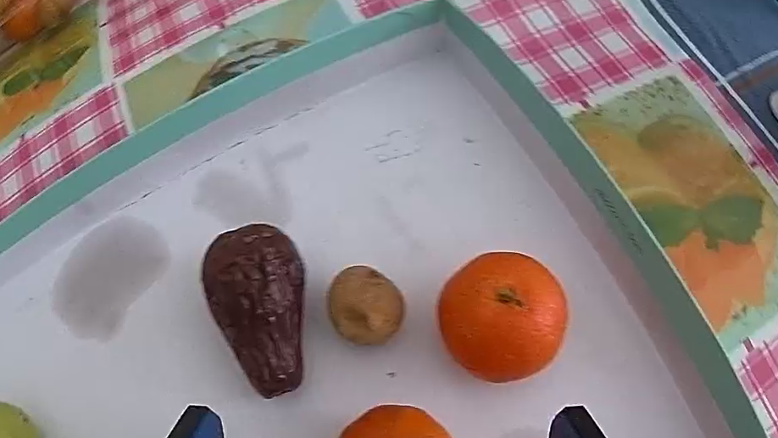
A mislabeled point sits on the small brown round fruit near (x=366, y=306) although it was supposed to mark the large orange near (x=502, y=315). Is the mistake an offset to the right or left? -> left
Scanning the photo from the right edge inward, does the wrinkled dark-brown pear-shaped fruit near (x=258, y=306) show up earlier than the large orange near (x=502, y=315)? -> no
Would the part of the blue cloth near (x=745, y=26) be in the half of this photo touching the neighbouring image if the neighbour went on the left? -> no
